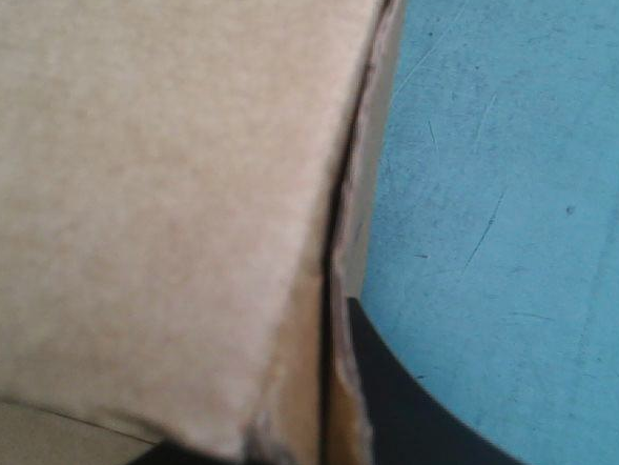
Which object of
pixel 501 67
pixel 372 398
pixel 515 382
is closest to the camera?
pixel 372 398

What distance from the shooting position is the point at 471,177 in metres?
0.26

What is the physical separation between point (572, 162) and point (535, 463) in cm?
14.1

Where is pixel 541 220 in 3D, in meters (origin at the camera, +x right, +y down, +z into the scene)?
(0.113, -0.006, 0.254)

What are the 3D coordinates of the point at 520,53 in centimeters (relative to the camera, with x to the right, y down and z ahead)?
(11.2, -9.5, 27.1)

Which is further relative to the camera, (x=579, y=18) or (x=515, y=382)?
(x=579, y=18)

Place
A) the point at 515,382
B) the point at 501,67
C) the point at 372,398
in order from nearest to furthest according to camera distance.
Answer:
the point at 372,398
the point at 515,382
the point at 501,67

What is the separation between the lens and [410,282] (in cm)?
25.3

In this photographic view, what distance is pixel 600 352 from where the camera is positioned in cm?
24.2

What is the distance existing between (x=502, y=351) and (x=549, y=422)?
0.04m

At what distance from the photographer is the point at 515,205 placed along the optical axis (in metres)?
0.26

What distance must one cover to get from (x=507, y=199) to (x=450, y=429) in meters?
0.21

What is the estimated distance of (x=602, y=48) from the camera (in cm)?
26.8

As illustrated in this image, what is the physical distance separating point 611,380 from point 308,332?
0.20 m

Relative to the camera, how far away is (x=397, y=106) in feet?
0.89

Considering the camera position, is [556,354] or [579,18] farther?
[579,18]

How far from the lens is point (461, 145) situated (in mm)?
264

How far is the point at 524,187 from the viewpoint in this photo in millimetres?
258

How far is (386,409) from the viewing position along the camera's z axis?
7.7 cm

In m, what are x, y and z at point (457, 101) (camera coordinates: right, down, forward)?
(0.078, -0.069, 0.269)

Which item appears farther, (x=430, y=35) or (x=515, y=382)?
(x=430, y=35)

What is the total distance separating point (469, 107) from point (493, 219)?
60mm

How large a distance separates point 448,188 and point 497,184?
0.02 meters
